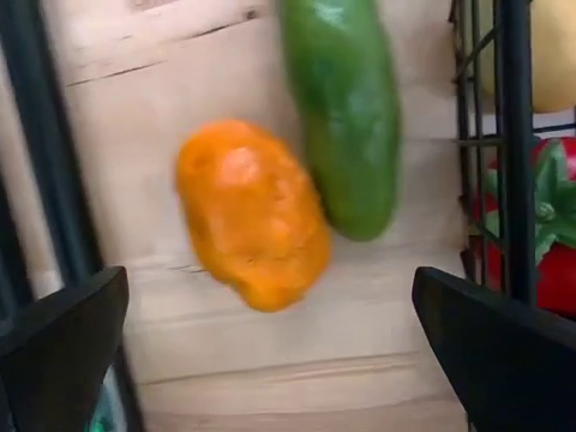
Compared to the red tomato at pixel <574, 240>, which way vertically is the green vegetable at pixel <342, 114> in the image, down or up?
up

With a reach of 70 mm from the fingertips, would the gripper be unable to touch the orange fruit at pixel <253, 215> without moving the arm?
no

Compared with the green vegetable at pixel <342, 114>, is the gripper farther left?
yes

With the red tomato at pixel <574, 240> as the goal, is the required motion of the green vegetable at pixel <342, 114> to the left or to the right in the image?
right

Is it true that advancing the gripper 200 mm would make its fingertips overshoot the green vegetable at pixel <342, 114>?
yes

